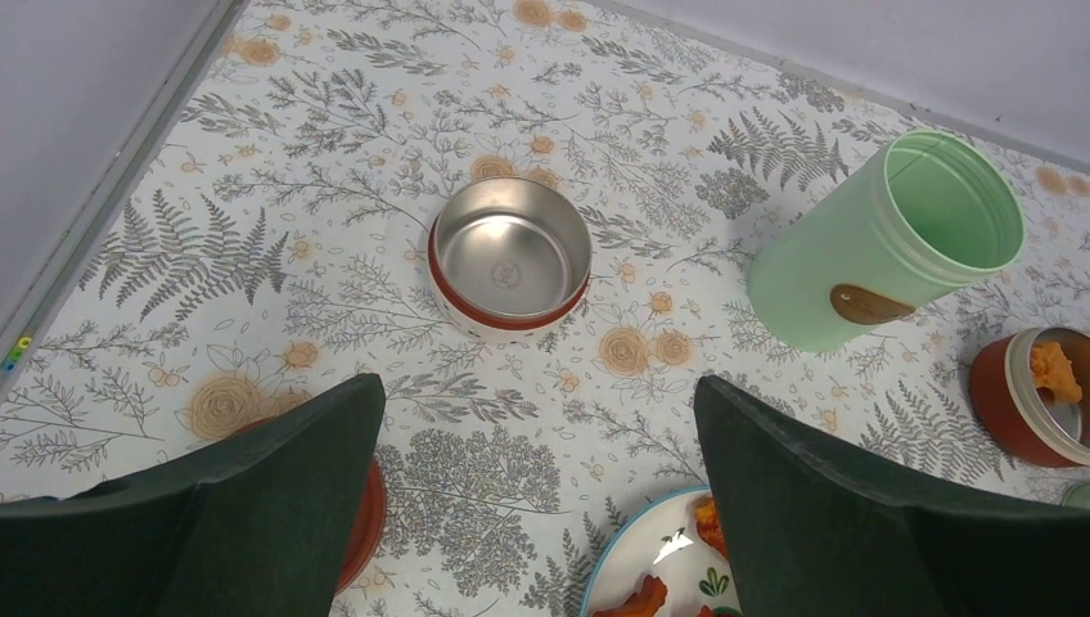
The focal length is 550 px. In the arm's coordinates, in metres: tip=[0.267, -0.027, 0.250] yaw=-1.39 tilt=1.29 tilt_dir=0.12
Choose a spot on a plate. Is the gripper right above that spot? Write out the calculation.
Plate: pixel (656, 546)
Going straight down, the gripper lands at: (469, 486)
Gap right in the image ≈ 0.127 m
Gap up in the image ≈ -0.036 m
Image right, in the arm's axes = (cos(yaw), sin(yaw)) = (cos(-1.39), sin(-1.39)) = (0.180, -0.984)
Image up, in the arm's axes = (-sin(yaw), cos(yaw)) = (0.984, 0.180)
Move = gap right × image right + gap up × image up = 0.127 × (0.180, -0.984) + (-0.036) × (0.984, 0.180) = (-0.013, -0.131) m
Goal = tip + move = (0.267, -0.027) + (-0.013, -0.131) = (0.254, -0.158) m
Length of the move = √((-0.013)² + (-0.131)²) = 0.132 m
Lined up (within 0.02 m)? 0.132 ≥ 0.02, so no
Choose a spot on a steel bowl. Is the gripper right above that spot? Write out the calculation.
Steel bowl: pixel (509, 243)
Going straight down, the gripper lands at: (469, 486)
Gap right in the image ≈ 0.020 m
Gap up in the image ≈ 0.183 m
Image right, in the arm's axes = (cos(yaw), sin(yaw)) = (cos(-1.39), sin(-1.39)) = (0.180, -0.984)
Image up, in the arm's axes = (-sin(yaw), cos(yaw)) = (0.984, 0.180)
Move = gap right × image right + gap up × image up = 0.020 × (0.180, -0.984) + 0.183 × (0.984, 0.180) = (0.184, 0.013) m
Goal = tip + move = (0.267, -0.027) + (0.184, 0.013) = (0.451, -0.014) m
Length of the move = √(0.184² + 0.013²) = 0.184 m
Lined up (within 0.02 m)? 0.184 ≥ 0.02, so no
